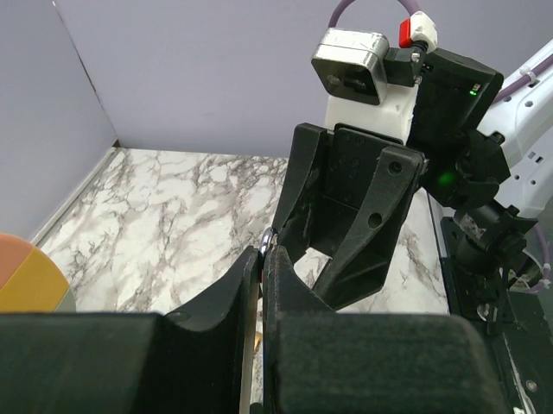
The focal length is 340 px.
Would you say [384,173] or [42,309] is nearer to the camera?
[384,173]

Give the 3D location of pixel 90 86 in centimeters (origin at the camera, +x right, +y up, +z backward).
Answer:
(-43.0, 28.4, -76.1)

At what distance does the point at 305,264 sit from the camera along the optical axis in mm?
563

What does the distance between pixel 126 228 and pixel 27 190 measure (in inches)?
7.60

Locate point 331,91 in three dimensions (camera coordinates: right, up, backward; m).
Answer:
(0.033, 0.077, -0.216)

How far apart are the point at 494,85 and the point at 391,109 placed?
9.6 cm

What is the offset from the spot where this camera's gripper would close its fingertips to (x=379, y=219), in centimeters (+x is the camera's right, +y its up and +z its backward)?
(6.6, 1.4, -5.0)

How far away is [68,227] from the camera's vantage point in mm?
650

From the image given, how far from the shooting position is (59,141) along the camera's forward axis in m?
0.688

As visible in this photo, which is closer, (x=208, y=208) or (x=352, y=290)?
(x=352, y=290)

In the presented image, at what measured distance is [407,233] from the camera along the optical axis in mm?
600

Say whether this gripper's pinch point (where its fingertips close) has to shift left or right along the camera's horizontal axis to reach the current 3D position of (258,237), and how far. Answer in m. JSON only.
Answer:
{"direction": "left", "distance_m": 0.030}

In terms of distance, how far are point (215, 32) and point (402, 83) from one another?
562 mm

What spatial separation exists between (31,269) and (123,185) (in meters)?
0.373

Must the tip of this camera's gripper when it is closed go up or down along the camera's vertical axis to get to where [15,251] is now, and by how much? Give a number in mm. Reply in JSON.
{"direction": "down", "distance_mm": 25}

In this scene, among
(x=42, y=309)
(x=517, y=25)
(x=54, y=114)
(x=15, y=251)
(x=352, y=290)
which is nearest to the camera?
(x=352, y=290)

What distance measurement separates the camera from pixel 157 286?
54.6cm

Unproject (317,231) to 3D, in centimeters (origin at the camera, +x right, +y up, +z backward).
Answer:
(2.9, -1.5, -25.9)

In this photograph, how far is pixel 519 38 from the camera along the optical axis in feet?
1.875

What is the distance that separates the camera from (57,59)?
666 millimetres

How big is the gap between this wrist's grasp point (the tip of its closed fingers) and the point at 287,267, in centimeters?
3.7

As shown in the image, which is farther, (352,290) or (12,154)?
(12,154)

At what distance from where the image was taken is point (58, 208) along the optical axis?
69.0 cm

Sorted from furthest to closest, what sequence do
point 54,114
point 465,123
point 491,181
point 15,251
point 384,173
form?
point 54,114 → point 15,251 → point 491,181 → point 465,123 → point 384,173

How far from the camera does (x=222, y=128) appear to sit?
80.1 cm

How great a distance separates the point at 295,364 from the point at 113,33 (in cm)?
82.2

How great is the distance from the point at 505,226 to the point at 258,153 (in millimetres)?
559
